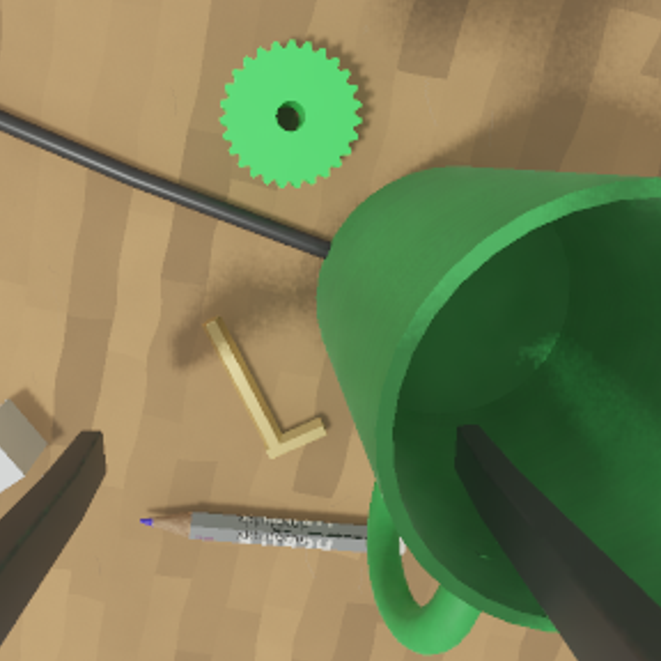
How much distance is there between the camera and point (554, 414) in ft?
0.61

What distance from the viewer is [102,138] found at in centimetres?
16.8

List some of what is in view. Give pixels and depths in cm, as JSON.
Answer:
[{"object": "pencil", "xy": [265, 531], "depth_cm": 20.6}, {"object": "hex key", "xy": [253, 395], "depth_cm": 19.4}, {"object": "gear", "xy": [301, 88], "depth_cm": 15.4}, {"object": "mug", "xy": [588, 379], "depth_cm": 18.4}]

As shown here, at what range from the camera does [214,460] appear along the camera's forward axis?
0.675 feet

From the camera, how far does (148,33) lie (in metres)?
0.16

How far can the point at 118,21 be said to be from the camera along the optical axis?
15.9cm

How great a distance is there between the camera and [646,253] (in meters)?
0.15
